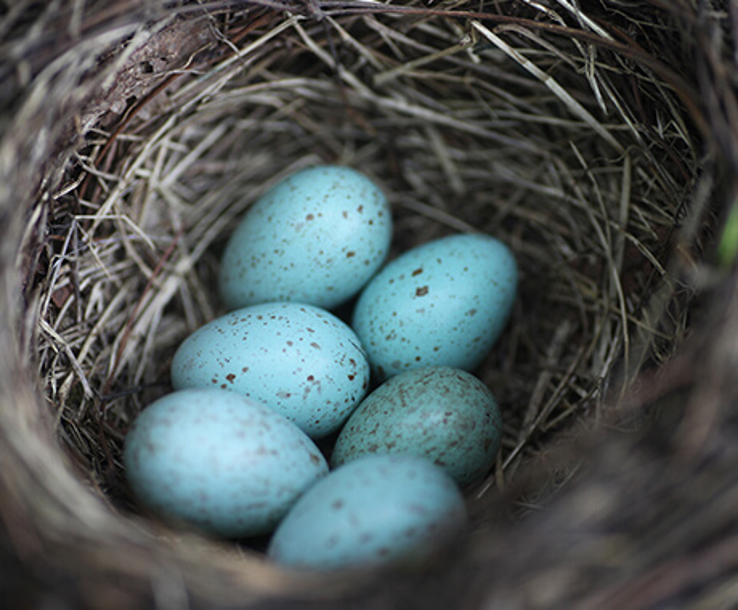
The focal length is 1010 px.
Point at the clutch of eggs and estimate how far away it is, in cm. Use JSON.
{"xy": [326, 384], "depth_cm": 15.0}
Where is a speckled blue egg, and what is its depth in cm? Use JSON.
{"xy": [218, 463], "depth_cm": 13.1}
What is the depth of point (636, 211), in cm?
15.8
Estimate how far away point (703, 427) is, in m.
0.115
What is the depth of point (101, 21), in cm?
13.2
